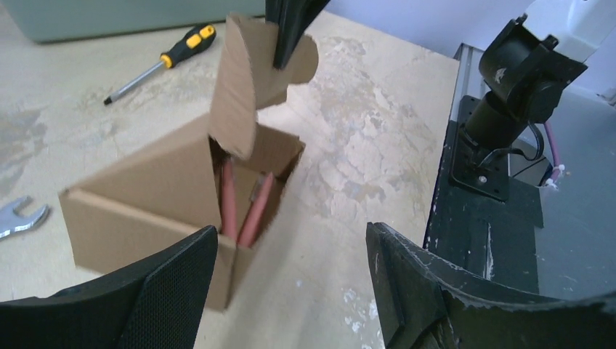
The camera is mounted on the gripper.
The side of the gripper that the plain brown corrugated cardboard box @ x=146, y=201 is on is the left.
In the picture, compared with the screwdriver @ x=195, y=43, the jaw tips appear lower.
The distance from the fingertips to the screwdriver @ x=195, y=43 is 391 mm.
